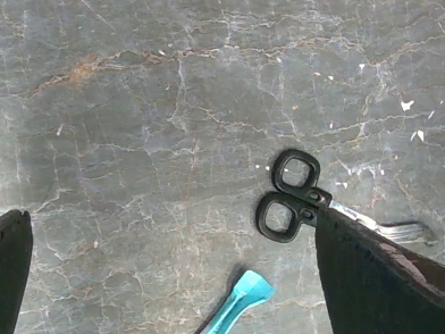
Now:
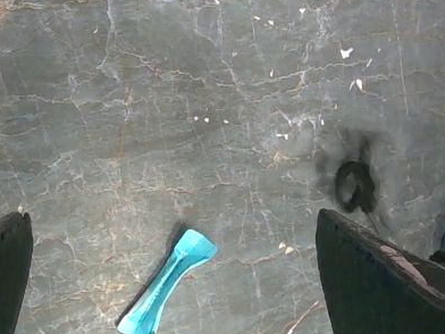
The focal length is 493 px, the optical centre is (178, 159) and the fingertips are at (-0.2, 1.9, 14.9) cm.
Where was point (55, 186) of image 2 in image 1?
[127, 225]
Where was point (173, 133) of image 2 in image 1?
[235, 180]
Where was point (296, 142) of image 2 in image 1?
[356, 190]
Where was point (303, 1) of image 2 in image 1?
[363, 57]
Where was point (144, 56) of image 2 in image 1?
[210, 109]
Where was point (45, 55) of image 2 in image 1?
[123, 109]
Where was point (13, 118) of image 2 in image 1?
[93, 164]
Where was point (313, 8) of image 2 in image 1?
[373, 63]
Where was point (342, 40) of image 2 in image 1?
[402, 93]
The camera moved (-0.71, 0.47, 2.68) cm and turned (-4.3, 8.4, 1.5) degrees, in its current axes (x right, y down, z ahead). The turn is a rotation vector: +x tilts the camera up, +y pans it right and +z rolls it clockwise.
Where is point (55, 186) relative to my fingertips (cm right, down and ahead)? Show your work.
Match in image 1: (127, 225)
Lens distortion: small
With the camera's turn undone = (127, 225) rotated by (4.3, -8.4, -1.5) degrees = (54, 191)
Shift in y = 191 − 186 = 5 px, too small to triangulate
Depth ≈ 27.1 cm
Right of the camera = (x − centre x) × depth ÷ focal length = (55 − 178) × 27.1 ÷ 493 = -6.8 cm
Down from the camera = (y − centre y) × depth ÷ focal length = (186 − 159) × 27.1 ÷ 493 = 1.5 cm
From the fingertips = (right, down, depth) − fingertips = (-6.8, 1.5, 27.1) − (-0.2, 1.9, 14.9) = (-6.6, -0.4, 12.2) cm
Is that point where the fingertips would close? no
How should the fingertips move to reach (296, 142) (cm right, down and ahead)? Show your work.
Match in image 1: (356, 190)
Lens distortion: small
With the camera's turn undone = (356, 190) rotated by (4.3, -8.4, -1.5) degrees = (278, 149)
Shift in x = 278 − 296 = -18 px
Pixels from centre = 278 − 178 = 100 px
Depth = (focal length × move right − pixels from centre × move ahead) ÷ shift = (493 × (-0.71) − 100 × 2.68) ÷ (-18) = (-350.03 − 268) ÷ (-18) = -618.03 ÷ (-18) = 34.3 cm
Right of the camera = (x − centre x) × depth ÷ focal length = (296 − 178) × 34.3 ÷ 493 = 8.2 cm
Down from the camera = (y − centre y) × depth ÷ focal length = (142 − 159) × 34.3 ÷ 493 = -1.2 cm
From the fingertips = (right, down, depth) − fingertips = (8.2, -1.2, 34.3) − (-0.2, 1.9, 14.9) = (8.4, -3.1, 19.4) cm
Is that point where the fingertips would close? no
